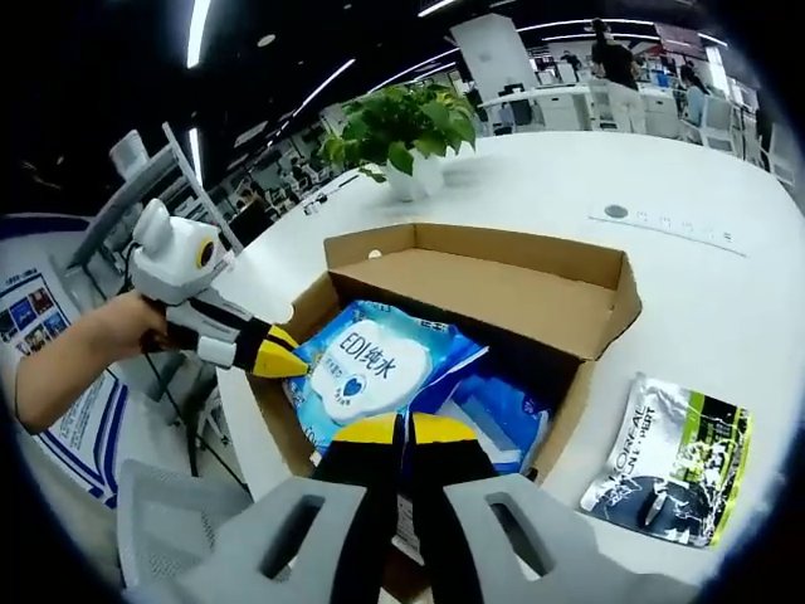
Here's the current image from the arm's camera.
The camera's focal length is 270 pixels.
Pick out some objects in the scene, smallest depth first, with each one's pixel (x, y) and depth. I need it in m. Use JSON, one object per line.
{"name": "cardboard box", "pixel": [545, 308], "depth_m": 0.170}
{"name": "green potted plant", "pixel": [396, 135], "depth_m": 0.483}

